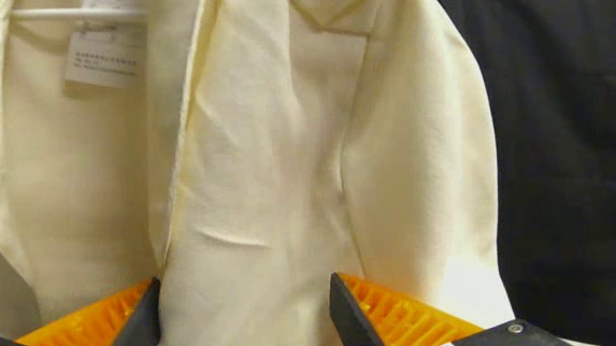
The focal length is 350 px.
- does the cream shirt at column 238, row 155 sit further than 30 cm away from the lens
Answer yes or no.
- no
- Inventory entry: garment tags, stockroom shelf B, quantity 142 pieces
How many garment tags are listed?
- 142 pieces
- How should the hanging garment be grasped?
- Gently pinch a fold, without tugging
- What's the depth of the point at column 231, row 205 in this frame in cm?
- Around 11.9 cm.
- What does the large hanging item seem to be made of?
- Woven fabric
- Which of the two, the point at column 438, row 69 or the point at column 174, row 6, is further from the camera?
- The point at column 438, row 69 lies farther out.
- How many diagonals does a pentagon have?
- A pentagon has five diagonals.
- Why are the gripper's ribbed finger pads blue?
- They aren't blue; they're orange.
